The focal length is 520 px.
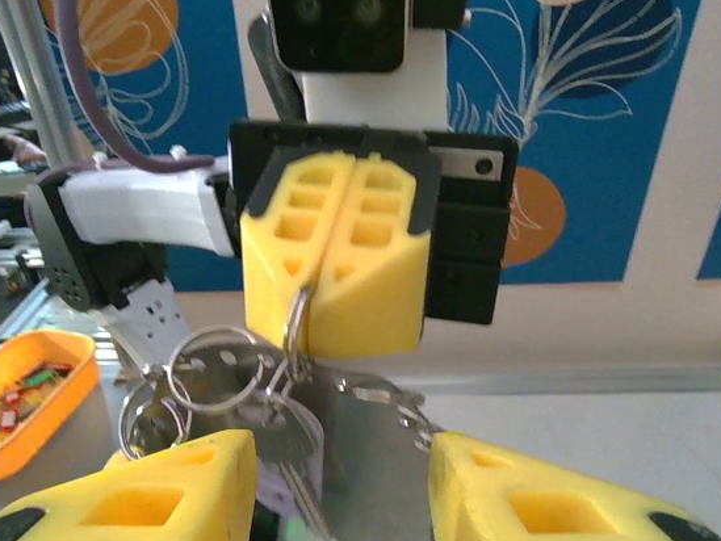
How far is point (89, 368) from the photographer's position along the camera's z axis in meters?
0.768

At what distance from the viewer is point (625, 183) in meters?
0.717

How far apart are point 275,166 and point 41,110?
629 mm

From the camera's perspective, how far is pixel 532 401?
2.524ft

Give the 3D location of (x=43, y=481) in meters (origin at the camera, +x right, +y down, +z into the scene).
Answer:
(-0.416, 0.278, 0.654)

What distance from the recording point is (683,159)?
70.1 cm

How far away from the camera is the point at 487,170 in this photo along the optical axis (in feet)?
0.594

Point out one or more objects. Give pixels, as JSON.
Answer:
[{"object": "keys", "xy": [293, 452]}, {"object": "keyring", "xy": [297, 319]}]

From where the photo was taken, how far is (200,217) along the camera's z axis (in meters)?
0.332

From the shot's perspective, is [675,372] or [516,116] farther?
[675,372]

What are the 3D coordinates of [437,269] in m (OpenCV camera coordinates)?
(0.028, 0.000, 0.186)

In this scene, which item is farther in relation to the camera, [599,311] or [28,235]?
[28,235]

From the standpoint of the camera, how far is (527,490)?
72 millimetres

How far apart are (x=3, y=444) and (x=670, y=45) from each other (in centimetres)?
95.5

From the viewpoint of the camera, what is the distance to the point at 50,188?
38.2 centimetres

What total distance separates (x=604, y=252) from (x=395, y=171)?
28.08 inches

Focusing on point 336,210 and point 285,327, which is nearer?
point 285,327

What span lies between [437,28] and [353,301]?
0.305ft
